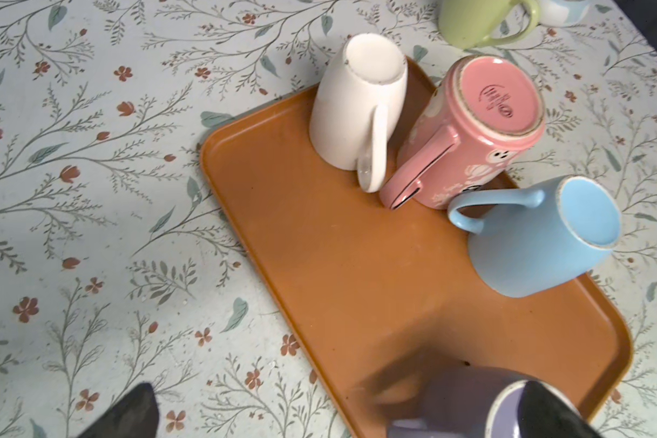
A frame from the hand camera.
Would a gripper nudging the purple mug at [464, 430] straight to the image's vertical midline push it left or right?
left
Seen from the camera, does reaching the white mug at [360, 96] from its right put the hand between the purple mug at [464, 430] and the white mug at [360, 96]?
yes
